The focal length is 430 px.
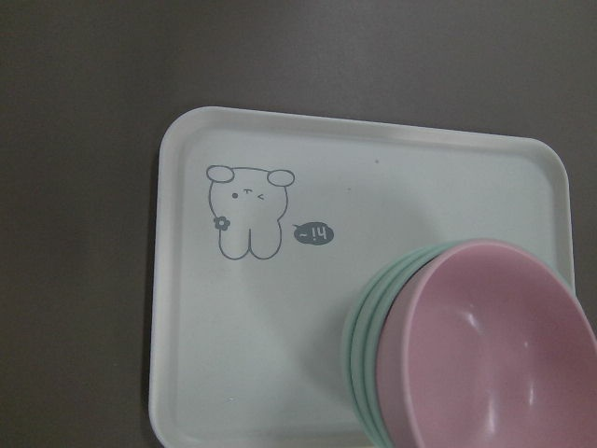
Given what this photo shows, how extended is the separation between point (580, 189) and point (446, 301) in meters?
0.18

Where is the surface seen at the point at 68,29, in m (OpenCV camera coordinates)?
(-0.149, -0.128, 0.280)

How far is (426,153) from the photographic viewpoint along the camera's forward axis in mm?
329

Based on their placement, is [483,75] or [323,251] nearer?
[323,251]

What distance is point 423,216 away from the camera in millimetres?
322

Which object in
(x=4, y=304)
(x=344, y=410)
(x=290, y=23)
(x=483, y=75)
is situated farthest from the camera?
(x=483, y=75)

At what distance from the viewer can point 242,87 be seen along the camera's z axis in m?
0.30

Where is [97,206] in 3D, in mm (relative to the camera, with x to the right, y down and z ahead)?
(-126, -12, 271)

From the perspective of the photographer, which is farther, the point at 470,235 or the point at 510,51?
the point at 510,51

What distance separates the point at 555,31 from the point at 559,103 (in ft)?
0.22

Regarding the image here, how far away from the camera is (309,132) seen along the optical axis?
0.31 metres

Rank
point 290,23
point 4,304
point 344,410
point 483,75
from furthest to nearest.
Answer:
point 483,75
point 290,23
point 344,410
point 4,304

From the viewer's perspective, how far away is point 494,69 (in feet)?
1.16

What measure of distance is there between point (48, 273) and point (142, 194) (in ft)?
0.24

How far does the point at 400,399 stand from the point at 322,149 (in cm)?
17.6

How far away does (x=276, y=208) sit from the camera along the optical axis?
0.975ft

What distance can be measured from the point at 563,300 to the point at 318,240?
0.499 feet

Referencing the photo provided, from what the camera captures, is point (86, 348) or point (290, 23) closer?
point (86, 348)

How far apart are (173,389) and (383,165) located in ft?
0.68

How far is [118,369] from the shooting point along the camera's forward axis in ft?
0.86

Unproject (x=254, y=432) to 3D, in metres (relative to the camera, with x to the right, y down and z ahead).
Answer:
(-0.028, 0.131, 0.276)

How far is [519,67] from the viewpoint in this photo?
36.0 centimetres

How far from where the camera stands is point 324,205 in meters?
0.30
